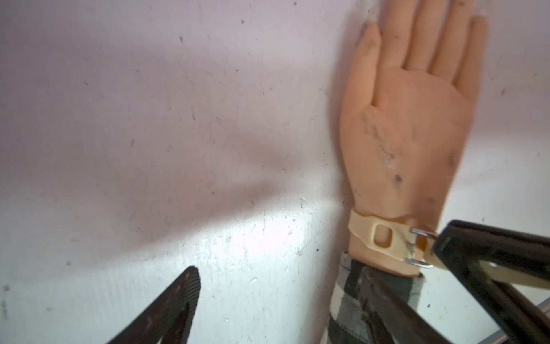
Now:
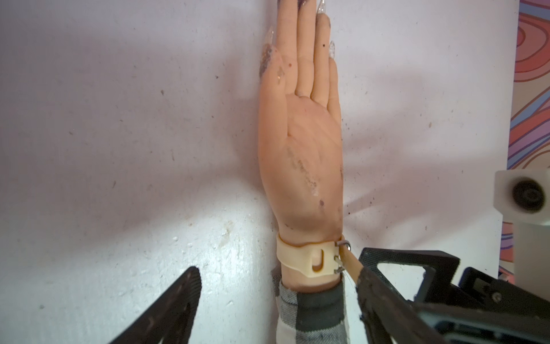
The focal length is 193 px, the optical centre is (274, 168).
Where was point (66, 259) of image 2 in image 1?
[90, 220]
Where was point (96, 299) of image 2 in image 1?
[121, 262]
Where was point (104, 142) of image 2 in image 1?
[122, 97]
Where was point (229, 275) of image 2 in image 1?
[254, 252]
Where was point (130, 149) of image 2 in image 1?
[149, 107]
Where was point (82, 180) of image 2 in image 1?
[102, 139]
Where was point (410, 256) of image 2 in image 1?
moved
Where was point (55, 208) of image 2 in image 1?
[77, 166]
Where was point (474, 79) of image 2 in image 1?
out of view
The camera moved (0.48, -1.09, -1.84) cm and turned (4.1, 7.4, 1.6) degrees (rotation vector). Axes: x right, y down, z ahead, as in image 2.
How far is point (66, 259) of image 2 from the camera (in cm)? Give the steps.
In image 1: (90, 220)
Lens distortion: small, but non-square pixels can throw off triangulation
Depth ≈ 10.4 cm
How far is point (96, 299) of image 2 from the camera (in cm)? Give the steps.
In image 1: (121, 262)
Lens distortion: small, but non-square pixels can throw off triangulation
Depth ≈ 11.2 cm
